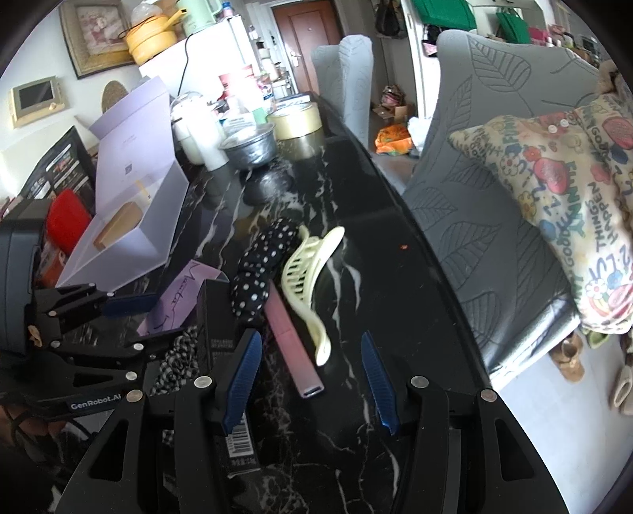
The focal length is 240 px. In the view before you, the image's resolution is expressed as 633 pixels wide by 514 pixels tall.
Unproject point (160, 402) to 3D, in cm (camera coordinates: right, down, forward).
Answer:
(-5.4, 4.7, 6.5)

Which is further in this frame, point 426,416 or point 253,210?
point 253,210

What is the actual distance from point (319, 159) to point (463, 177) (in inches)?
8.50

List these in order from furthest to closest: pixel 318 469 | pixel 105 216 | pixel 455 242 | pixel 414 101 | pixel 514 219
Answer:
pixel 414 101 → pixel 105 216 → pixel 455 242 → pixel 514 219 → pixel 318 469

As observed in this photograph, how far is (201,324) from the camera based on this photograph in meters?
0.13

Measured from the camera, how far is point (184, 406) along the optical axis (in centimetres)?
6.1

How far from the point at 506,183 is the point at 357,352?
7.47 inches

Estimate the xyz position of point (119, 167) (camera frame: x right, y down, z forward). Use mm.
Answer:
(-394, -212, 353)

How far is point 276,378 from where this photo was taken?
14.0 centimetres

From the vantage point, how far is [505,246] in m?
0.22

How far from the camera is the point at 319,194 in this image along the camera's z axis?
0.842 ft

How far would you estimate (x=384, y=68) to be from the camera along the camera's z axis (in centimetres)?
192.4

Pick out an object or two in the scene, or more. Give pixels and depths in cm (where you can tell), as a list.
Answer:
- tape roll (297,119): 38.1 cm
- printed cushion (562,198)
- pink tube (293,348): 13.6 cm
- polka-dot scrunchie (261,269): 16.1 cm

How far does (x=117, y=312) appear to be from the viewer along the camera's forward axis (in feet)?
0.51

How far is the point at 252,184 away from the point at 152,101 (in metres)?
0.39

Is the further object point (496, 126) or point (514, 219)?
point (514, 219)

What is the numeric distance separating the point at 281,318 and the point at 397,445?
0.339ft

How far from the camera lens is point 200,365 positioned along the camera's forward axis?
0.12 meters
